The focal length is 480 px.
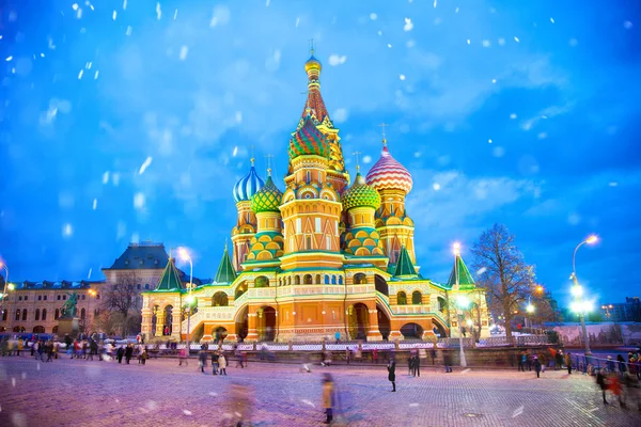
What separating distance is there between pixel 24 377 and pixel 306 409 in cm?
1469

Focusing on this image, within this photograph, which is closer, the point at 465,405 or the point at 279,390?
the point at 465,405

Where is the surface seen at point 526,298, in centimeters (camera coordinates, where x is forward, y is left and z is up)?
(3912, -1679, -694)

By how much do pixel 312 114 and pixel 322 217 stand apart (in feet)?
63.1

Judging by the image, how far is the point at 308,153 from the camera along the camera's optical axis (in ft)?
168

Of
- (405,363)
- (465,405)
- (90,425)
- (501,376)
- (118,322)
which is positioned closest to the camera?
(90,425)

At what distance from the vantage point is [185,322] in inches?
2042

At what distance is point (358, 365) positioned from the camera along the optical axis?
3158 centimetres

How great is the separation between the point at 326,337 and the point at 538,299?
19.6 metres

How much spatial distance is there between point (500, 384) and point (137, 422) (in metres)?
15.7

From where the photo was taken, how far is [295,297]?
45.0 metres

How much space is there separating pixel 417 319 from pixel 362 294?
597cm

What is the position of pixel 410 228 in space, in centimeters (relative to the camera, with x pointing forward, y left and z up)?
(6088, -1147, -197)

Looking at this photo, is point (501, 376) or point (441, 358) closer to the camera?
point (501, 376)

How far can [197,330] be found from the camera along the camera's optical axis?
50250 millimetres

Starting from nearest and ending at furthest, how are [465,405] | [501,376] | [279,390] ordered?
1. [465,405]
2. [279,390]
3. [501,376]

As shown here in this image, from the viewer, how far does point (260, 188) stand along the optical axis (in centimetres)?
6275

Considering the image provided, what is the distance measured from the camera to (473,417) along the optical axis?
13.1 m

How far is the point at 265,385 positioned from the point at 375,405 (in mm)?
6375

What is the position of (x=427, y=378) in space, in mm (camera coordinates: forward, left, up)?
(24469, -5483, -8430)

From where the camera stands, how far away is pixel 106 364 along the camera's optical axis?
3181 centimetres

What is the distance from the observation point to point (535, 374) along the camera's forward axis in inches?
1048

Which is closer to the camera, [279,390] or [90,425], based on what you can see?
[90,425]
